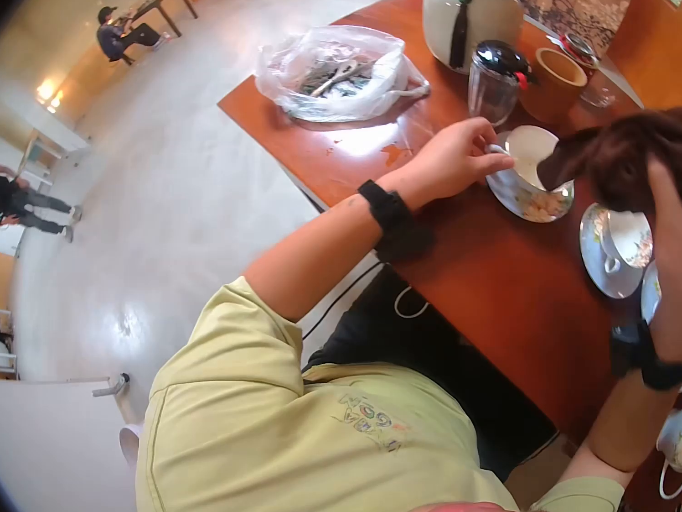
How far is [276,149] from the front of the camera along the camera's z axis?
17.25 inches

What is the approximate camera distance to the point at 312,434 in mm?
185

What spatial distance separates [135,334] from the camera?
4.034 feet

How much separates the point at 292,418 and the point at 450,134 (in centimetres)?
31.7

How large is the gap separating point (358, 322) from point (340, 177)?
26.5 centimetres

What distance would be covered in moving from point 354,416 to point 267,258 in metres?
0.193

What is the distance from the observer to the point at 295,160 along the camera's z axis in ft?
1.377

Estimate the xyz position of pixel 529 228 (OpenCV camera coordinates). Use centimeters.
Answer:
(24.5, -3.7, 30.6)

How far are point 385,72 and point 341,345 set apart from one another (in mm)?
468

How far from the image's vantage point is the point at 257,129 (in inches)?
18.15

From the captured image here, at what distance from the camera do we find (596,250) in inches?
10.79

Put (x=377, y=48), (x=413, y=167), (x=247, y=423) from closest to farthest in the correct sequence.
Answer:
(x=247, y=423), (x=413, y=167), (x=377, y=48)

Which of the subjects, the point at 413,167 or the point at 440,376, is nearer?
the point at 413,167

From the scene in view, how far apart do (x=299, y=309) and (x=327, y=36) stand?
0.466 meters

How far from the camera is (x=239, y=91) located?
1.626ft

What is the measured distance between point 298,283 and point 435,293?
16.3cm

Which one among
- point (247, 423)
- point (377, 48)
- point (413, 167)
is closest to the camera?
point (247, 423)

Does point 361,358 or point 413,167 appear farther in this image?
point 361,358

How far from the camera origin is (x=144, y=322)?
4.139 ft

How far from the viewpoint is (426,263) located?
1.090 ft

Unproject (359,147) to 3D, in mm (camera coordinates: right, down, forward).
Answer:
(26, -162, 398)

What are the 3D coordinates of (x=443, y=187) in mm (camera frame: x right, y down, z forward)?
(110, -75, 283)
